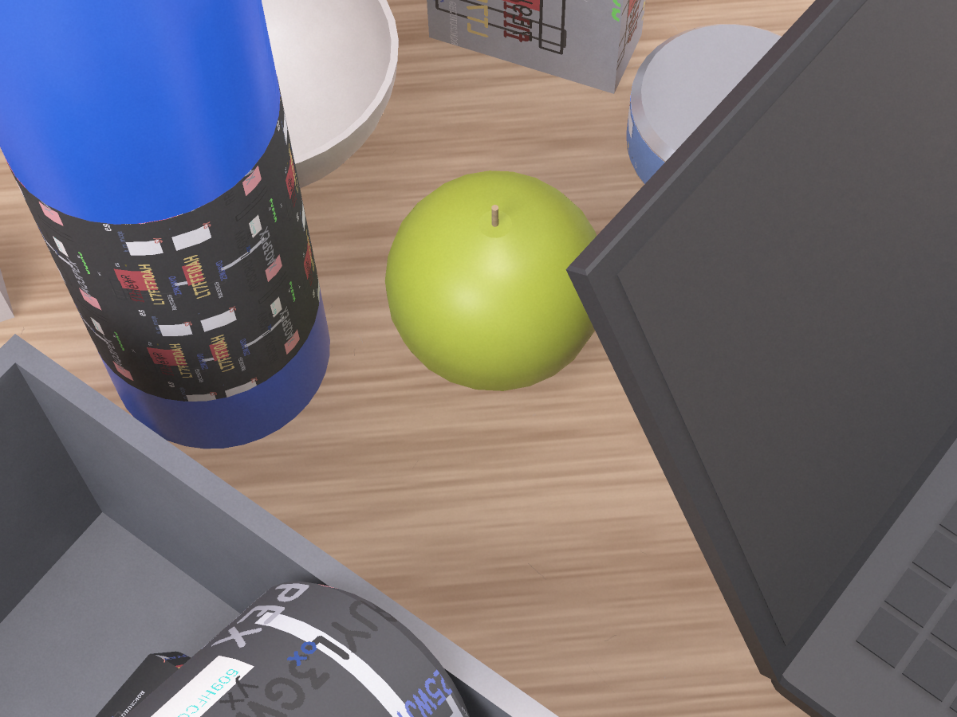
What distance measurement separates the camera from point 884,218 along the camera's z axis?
50.2cm

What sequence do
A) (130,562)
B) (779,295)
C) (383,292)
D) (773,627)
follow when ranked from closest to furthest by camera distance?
(779,295)
(773,627)
(130,562)
(383,292)

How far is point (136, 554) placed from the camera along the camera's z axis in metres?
0.567

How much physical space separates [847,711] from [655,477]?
0.369 feet

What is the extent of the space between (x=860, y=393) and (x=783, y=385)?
4.6 cm

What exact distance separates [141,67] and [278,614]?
15.3 cm

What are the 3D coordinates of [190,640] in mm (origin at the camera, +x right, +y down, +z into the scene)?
(-105, 102, 550)

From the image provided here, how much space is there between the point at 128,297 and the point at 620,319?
0.169 metres

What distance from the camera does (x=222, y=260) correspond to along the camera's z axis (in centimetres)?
48.6

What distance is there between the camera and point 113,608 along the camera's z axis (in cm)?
55.7

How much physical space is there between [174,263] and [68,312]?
0.163m

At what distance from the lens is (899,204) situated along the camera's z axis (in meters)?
0.506

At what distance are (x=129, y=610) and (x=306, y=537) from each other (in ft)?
0.229

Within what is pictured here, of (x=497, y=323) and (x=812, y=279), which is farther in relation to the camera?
(x=497, y=323)

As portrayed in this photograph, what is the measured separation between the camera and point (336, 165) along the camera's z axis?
0.617 metres

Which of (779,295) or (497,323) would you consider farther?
(497,323)

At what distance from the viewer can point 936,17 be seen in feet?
1.618

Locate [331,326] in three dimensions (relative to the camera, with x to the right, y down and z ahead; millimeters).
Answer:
(-60, -13, 617)

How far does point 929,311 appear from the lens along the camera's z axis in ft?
1.760

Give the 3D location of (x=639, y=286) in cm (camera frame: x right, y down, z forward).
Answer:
(4.5, -2.0, 42.5)

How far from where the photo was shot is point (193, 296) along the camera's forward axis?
1.625ft

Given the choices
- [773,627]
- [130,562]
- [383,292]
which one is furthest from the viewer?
[383,292]

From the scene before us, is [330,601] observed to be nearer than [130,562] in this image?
Yes
